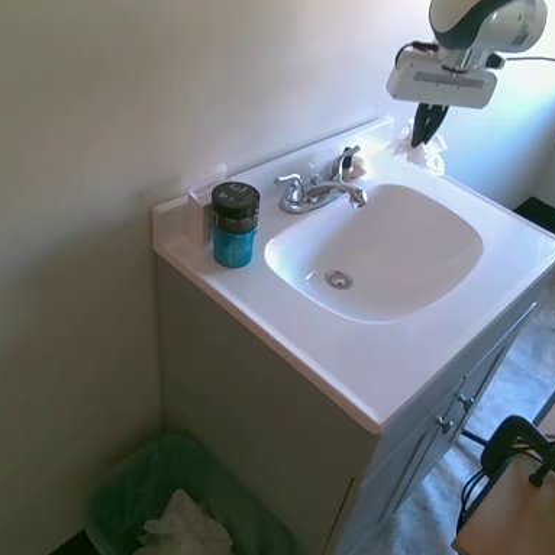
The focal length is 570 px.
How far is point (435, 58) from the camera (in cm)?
93.0
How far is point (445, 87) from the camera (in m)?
0.972
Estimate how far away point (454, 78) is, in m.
0.968
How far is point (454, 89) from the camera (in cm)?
97.9
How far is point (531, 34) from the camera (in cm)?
81.2
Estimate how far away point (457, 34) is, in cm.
77.7
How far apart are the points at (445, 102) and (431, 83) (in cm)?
5.1
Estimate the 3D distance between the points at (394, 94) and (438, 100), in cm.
8.6
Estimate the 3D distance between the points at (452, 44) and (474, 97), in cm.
22.8
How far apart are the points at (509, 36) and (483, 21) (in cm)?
6.9
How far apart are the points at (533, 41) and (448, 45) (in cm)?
13.4
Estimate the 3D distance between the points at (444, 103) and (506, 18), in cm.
22.3
